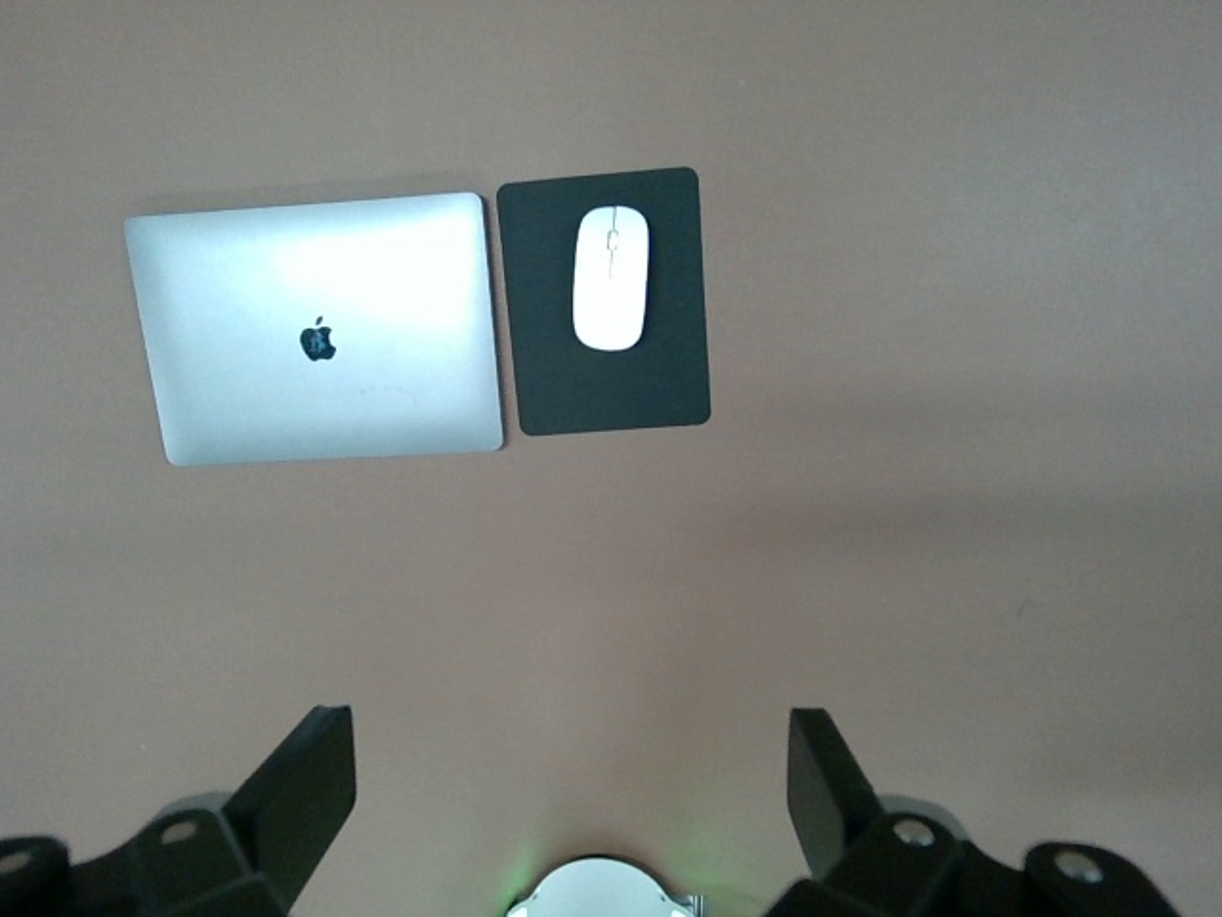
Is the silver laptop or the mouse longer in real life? silver laptop
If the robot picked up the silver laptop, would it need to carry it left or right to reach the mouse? right
